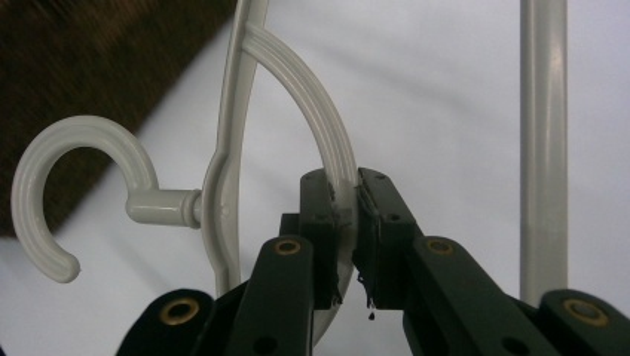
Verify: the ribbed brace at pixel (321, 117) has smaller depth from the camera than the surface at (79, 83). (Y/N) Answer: Y.
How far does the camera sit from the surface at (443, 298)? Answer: Approximately 5.7 centimetres.
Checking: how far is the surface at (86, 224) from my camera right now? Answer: Estimated at 25.4 centimetres.
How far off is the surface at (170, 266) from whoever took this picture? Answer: Looks like 22.7 centimetres.
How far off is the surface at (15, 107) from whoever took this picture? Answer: I'd say 18.8 centimetres.
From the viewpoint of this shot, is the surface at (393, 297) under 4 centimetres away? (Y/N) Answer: N.
